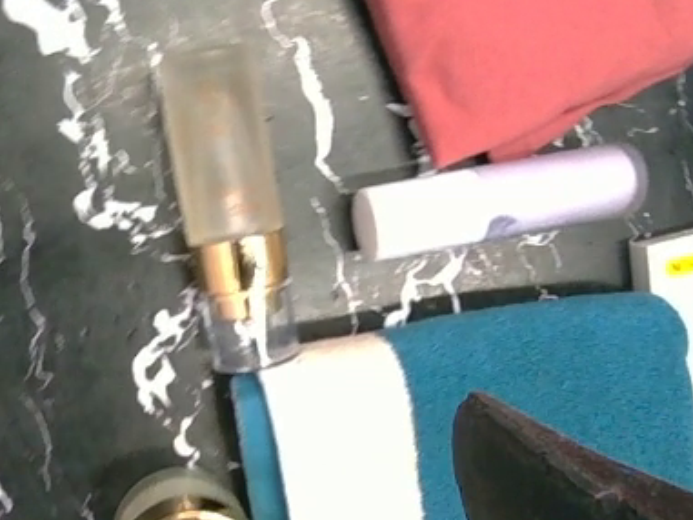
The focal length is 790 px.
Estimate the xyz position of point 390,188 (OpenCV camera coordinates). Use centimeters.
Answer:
(1.6, -2.8, 31.5)

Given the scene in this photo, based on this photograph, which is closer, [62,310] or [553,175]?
[62,310]

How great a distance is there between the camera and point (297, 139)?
32.3 cm

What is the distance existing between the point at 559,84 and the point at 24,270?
0.23m

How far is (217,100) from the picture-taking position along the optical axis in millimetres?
278

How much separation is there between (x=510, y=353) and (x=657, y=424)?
0.07 metres

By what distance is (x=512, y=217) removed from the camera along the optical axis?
12.78 inches

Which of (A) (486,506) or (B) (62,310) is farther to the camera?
(B) (62,310)

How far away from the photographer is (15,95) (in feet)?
0.94

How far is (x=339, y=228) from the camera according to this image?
333 millimetres

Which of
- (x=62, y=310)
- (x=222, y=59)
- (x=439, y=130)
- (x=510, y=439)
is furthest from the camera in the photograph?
(x=439, y=130)

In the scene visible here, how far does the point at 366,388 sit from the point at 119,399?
101 millimetres

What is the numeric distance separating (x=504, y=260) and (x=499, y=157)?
0.156 feet

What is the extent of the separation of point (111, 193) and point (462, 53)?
0.15 metres

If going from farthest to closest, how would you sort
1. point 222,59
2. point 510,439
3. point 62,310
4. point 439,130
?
1. point 439,130
2. point 62,310
3. point 222,59
4. point 510,439

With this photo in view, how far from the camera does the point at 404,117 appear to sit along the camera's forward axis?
33.6 cm

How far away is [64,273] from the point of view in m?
0.30

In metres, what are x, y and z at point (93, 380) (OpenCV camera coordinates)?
(-0.103, 0.049, 0.307)

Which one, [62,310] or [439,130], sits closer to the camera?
[62,310]

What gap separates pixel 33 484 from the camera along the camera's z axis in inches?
11.93

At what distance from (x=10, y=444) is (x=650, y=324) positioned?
0.27 meters

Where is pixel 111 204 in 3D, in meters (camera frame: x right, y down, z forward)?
(-0.092, -0.022, 0.302)

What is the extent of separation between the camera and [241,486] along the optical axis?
1.086 ft
